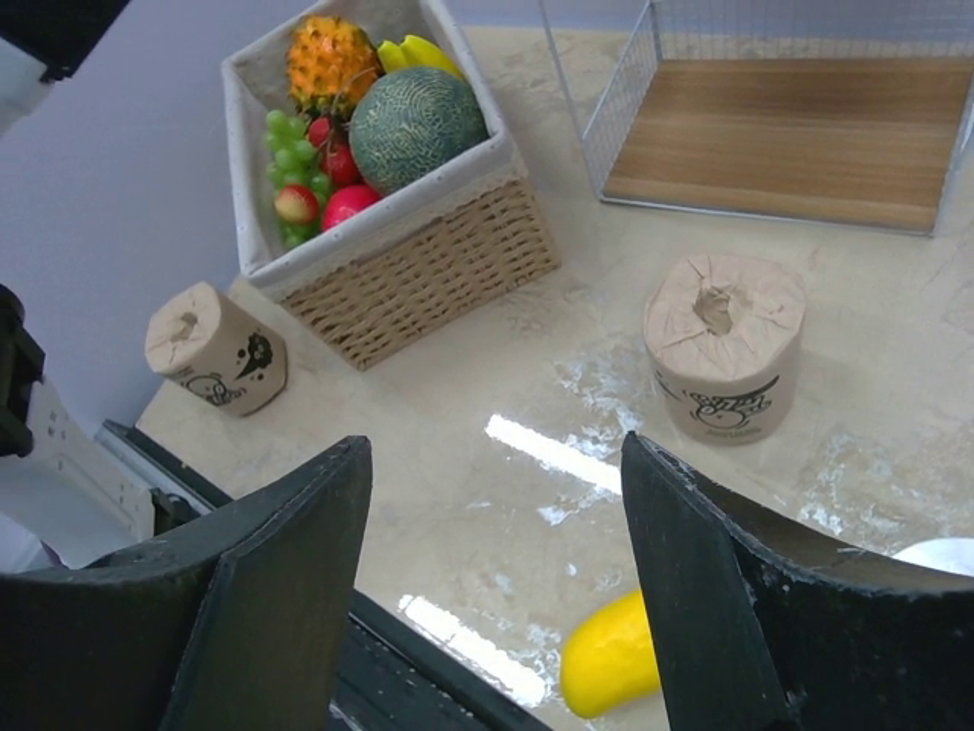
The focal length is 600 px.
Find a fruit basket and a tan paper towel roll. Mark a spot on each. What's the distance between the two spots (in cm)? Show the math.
Fruit basket: pixel (461, 236), depth ≈ 53.6 cm
Tan paper towel roll: pixel (725, 316), depth ≈ 40.4 cm
Offset across the image ≈ 20.4 cm
Depth offset = 53.6 - 40.4 = 13.2 cm
Total distance = √(offset across the image² + depth offset²) = √(20.4² + 13.2²) = 24.3 cm
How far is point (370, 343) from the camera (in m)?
0.61
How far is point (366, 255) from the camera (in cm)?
51.4
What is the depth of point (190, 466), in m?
0.68
